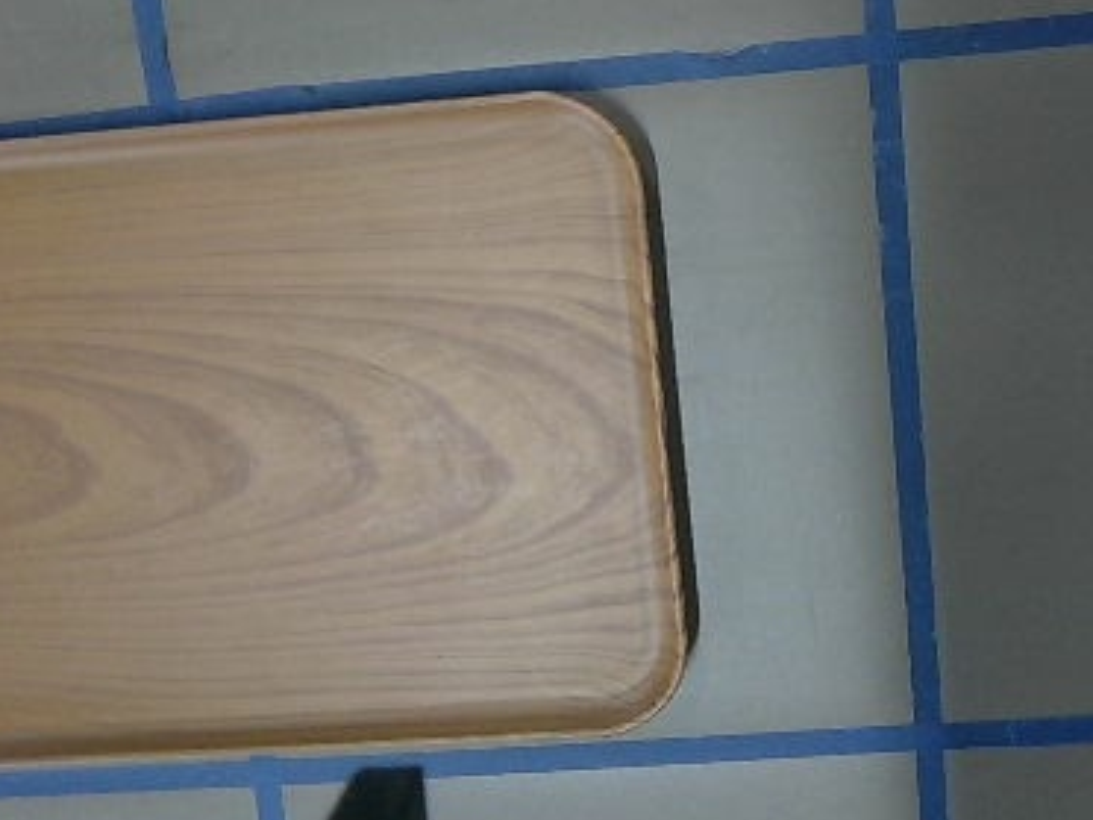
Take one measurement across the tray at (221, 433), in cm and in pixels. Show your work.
Actual span ≈ 22.6 cm
Opposite edges: (202, 124), (256, 744)
Span in the image = √((256 − 202)² + (744 − 124)²) = 622 px
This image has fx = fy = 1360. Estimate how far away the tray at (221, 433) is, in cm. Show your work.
Distance from the camera = focal length × actual span / span in the image = 1360 × 22.6 / 622 = 49.4 cm
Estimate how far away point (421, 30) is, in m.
0.453
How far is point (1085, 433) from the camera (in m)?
0.460
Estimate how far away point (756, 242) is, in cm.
45.7
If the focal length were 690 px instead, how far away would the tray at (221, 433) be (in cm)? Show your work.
Distance from the camera = focal length × actual span / span in the image = 690 × 22.6 / 622 = 25.1 cm
